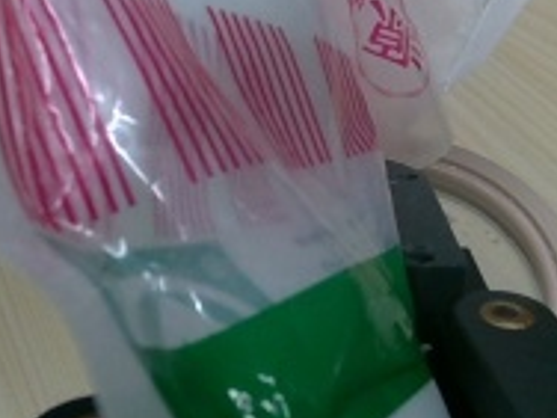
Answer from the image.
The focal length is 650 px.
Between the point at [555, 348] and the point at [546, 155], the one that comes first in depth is the point at [555, 348].
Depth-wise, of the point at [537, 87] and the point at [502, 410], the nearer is the point at [502, 410].
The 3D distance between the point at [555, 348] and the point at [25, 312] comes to 8.2 inches.
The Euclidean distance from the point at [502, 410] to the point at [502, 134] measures 9.2 inches.
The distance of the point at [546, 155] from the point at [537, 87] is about 1.6 inches.
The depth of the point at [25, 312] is 9.3 inches.
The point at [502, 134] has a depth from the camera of 10.9 inches.
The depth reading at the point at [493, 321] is 2.9 inches.
